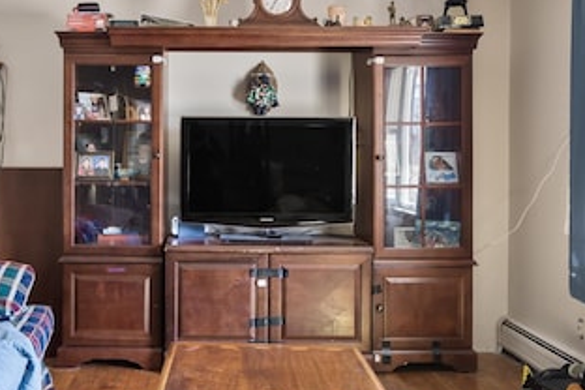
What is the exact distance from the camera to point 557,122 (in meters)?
3.54

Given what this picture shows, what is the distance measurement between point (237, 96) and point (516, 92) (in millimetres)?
1681

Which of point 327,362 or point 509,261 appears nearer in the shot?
point 327,362

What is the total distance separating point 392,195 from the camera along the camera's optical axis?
12.1 ft

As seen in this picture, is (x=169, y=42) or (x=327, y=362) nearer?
(x=327, y=362)

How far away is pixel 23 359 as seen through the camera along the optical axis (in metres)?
2.38

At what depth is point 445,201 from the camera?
376cm

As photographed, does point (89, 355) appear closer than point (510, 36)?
Yes

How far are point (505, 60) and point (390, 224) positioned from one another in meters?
1.30

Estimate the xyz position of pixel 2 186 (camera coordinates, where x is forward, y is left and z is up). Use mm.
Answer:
(3656, 1800, 49)

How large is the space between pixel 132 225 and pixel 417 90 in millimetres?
1817

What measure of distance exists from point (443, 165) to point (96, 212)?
2026mm

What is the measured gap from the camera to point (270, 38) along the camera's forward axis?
3.40 meters

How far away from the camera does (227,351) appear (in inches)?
98.2

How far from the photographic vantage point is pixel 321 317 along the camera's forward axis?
3542mm

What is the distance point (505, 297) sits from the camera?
417 centimetres

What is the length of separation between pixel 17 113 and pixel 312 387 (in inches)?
102

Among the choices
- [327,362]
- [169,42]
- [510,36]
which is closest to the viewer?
[327,362]

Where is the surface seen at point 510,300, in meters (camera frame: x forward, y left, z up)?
(4.13, -1.31, -0.64)

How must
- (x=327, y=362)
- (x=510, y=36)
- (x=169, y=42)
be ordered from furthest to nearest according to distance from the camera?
(x=510, y=36), (x=169, y=42), (x=327, y=362)

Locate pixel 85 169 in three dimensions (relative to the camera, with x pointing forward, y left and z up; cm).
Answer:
(349, 121, 15)

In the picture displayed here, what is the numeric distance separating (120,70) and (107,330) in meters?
1.49

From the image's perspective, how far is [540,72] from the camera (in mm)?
3692
